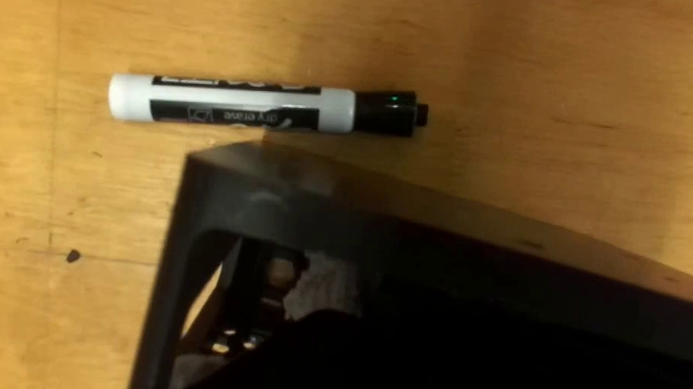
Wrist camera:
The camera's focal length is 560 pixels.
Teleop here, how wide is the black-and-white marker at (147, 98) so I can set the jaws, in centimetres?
1.6 cm
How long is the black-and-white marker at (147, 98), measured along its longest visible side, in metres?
0.124 m
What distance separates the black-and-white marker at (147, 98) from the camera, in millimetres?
211 mm
